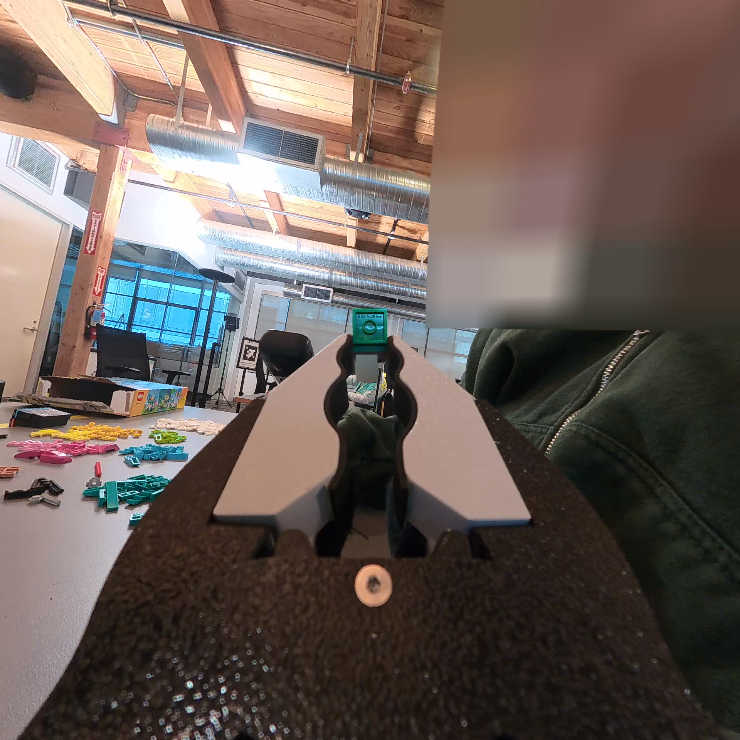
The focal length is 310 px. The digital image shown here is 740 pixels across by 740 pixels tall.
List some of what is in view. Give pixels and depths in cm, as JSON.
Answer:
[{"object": "counter", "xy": [48, 568], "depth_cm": 19.3}, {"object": "small green square plate", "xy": [369, 327], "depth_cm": 14.0}, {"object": "opened set box", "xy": [116, 396], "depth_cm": 65.4}, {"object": "dark green zip jacket", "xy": [624, 460], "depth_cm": 15.6}]

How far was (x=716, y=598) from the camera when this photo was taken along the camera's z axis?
11.5 centimetres

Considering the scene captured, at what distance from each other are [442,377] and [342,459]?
4.7cm

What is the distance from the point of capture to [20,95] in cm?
300.9

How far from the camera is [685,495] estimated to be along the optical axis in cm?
13.3

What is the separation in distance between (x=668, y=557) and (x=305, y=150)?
3.27m

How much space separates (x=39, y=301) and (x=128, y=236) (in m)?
1.38

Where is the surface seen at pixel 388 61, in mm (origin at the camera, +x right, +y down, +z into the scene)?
(146, -2471, 2484)

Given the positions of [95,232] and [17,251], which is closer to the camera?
[95,232]

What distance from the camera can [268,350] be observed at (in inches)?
10.50

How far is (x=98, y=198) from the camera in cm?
318.2

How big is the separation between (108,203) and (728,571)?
456.0 cm

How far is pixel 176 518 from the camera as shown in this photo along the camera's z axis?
0.06 meters

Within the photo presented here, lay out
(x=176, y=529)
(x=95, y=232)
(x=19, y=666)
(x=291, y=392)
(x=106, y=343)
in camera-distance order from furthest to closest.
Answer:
(x=95, y=232), (x=106, y=343), (x=19, y=666), (x=291, y=392), (x=176, y=529)

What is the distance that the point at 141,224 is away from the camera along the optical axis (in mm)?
4372

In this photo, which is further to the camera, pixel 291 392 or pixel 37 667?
pixel 37 667

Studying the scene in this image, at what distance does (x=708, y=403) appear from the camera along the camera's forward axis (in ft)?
0.46

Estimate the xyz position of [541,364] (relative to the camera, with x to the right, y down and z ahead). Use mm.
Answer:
(144, -5, 260)
